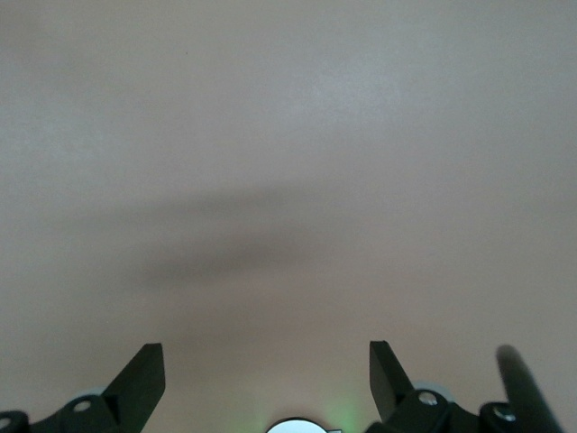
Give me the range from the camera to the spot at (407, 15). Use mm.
531
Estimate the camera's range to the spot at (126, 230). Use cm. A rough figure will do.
60
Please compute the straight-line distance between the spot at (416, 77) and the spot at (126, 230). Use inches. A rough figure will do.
21
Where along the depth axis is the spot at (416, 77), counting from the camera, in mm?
549
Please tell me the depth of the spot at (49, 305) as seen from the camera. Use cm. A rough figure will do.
63
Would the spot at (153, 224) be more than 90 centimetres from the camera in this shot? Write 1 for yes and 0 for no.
0
